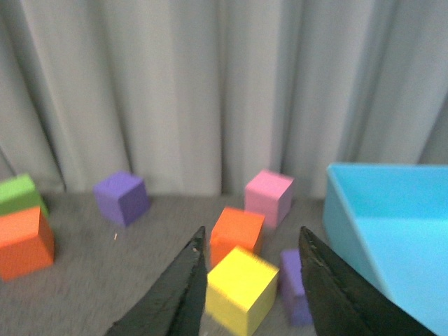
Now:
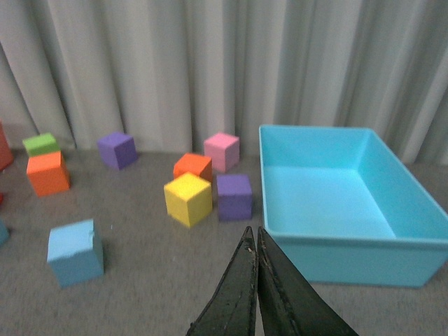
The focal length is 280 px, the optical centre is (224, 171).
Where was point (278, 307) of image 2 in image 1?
on the gripper
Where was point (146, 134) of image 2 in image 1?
[160, 171]
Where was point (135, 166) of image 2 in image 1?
[147, 219]
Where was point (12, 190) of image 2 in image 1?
out of view
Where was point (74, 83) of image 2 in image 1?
[60, 107]
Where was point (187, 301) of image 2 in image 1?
out of view
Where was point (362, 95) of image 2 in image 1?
out of view
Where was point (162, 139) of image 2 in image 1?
[181, 178]
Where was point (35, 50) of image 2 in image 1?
[2, 60]
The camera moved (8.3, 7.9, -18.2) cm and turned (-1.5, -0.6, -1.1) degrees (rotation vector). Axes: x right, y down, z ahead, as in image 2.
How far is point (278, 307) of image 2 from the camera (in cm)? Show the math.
In image 1: it moves with the camera, so can't triangulate
Estimated depth ≈ 6.7 cm
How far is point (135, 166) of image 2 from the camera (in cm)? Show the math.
In image 1: (147, 219)
Lens distortion: small
Corrected for the turn = (147, 219) rotated by (1.5, 0.6, 1.1) degrees = (150, 210)
Disparity in y = 210 - 166 = 44 px
Pixels from centre = 210 - 171 = 39 px
Depth = (focal length * move down - pixels from centre * move ahead) / disparity = (280 * 7.9 - 39 * (-18.2)) / 44 = (2212 - (-709.8)) / 44 = 2921.8 / 44 = 66.4 cm
